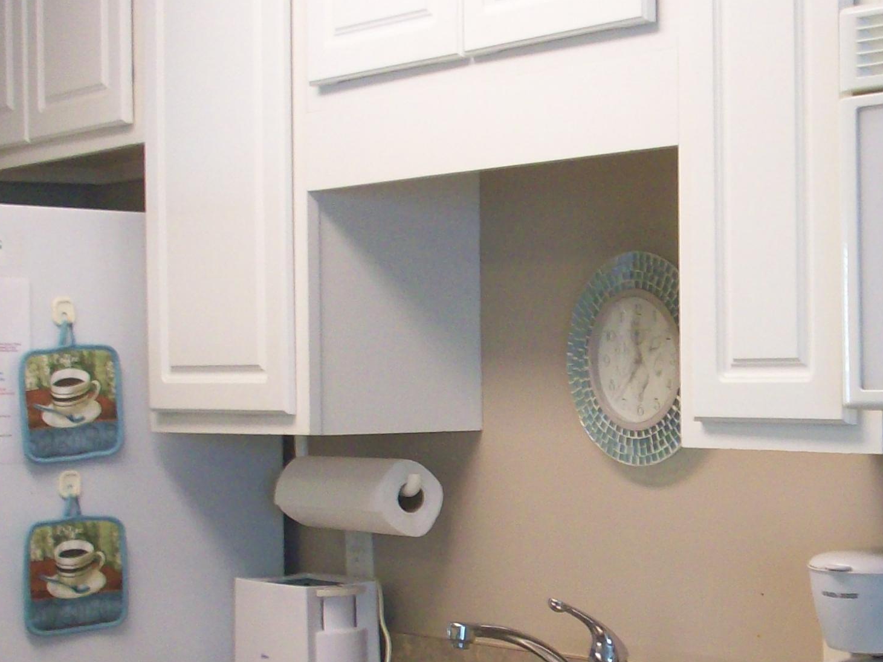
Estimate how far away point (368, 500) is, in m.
2.945
